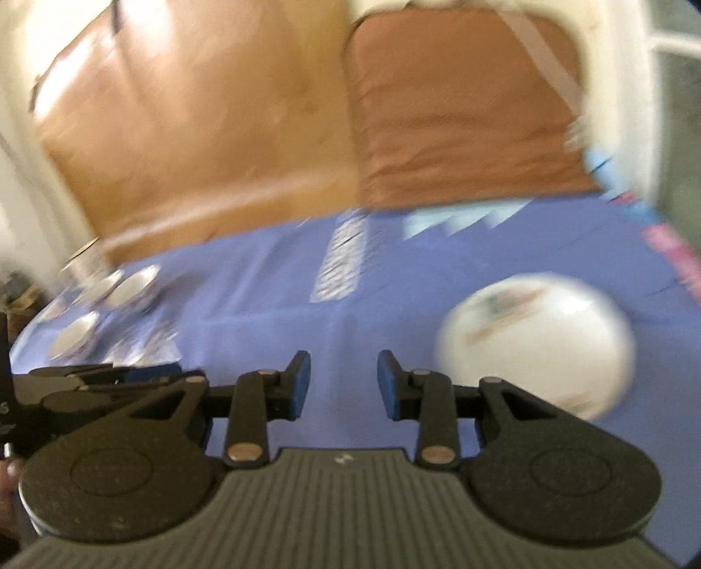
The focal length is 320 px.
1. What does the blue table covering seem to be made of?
It seems to be made of fabric.
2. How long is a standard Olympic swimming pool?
50 metres
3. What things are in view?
A black gripper, a white plate, small pale dishes, a blue table covering and two brown panels.
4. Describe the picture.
A blurry view past a black gripper shows a table with a blue covering, a white plate on the right, small pale dishes on the left, and brown padded-looking panels behind.
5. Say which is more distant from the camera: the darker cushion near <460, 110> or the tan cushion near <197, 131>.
The tan cushion
